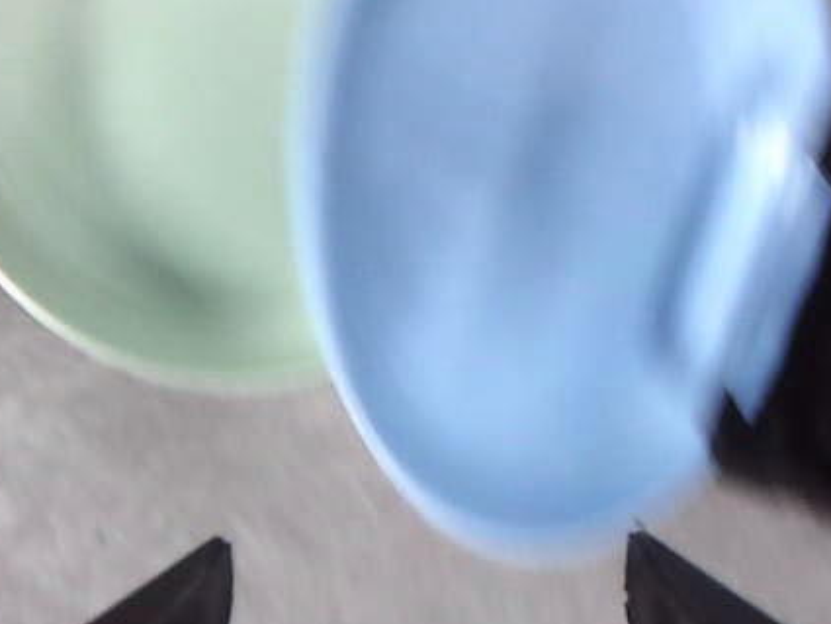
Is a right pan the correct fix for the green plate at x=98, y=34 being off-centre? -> no
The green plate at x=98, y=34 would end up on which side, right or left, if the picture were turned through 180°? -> right
